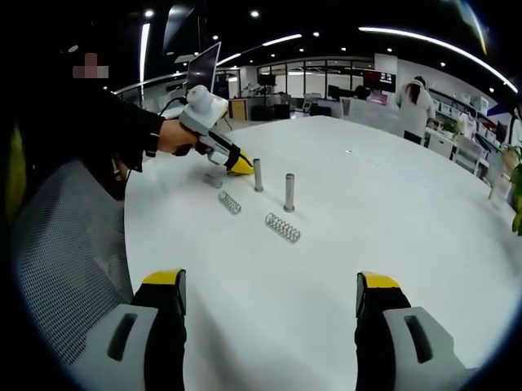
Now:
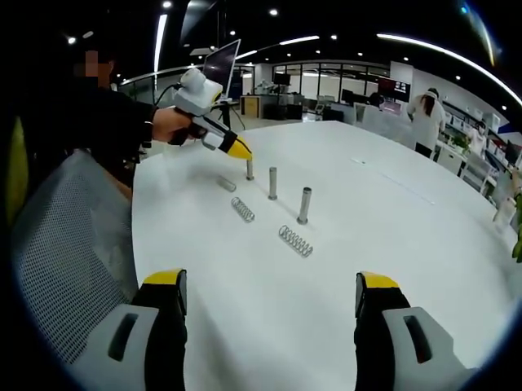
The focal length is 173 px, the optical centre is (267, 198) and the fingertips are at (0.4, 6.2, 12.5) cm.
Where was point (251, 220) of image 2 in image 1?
[238, 212]
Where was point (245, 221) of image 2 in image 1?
[232, 214]
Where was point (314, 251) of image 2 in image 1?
[302, 236]
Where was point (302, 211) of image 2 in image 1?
[287, 198]
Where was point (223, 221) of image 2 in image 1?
[210, 215]
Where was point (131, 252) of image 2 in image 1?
[124, 253]
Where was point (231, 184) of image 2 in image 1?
[217, 181]
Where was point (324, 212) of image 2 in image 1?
[312, 200]
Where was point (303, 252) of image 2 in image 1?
[291, 238]
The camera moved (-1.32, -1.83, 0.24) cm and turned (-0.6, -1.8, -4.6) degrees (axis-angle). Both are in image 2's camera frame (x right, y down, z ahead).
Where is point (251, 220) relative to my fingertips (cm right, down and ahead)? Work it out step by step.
In image 1: (238, 212)
Lens distortion: small
Corrected for the turn = (238, 212) rotated by (0.6, 1.8, 4.6) degrees = (243, 208)
Parallax in y = 208 - 220 = -12 px
Pixels from centre = 208 - 198 = 10 px
Depth = (focal length * move down - pixels from centre * move ahead) / parallax = (173 * (-1.83) - 10 * 0.24) / (-12) = (-316.59 - 2.4) / (-12) = -318.99 / (-12) = 26.6 cm
Right of the camera = (x - centre x) * depth / focal length = (251 - 267) * 26.6 / 173 = -2.5 cm
Down from the camera = (y - centre y) * depth / focal length = (220 - 198) * 26.6 / 173 = 3.4 cm
Offset = (right, down, depth) - fingertips = (-2.5, 3.4, 26.6) - (0.4, 6.2, 12.5) = (-2.9, -2.8, 14.1) cm
Between the fingers? no
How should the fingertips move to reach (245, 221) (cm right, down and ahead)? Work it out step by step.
In image 1: (232, 214)
Lens distortion: too large to triangulate
Estimated depth: about 25.8 cm
Right of the camera = (x - centre x) * depth / focal length = (245 - 267) * 25.8 / 173 = -3.3 cm
Down from the camera = (y - centre y) * depth / focal length = (221 - 198) * 25.8 / 173 = 3.4 cm
Offset = (right, down, depth) - fingertips = (-3.3, 3.4, 25.8) - (0.4, 6.2, 12.5) = (-3.7, -2.8, 13.3) cm
Between the fingers? no
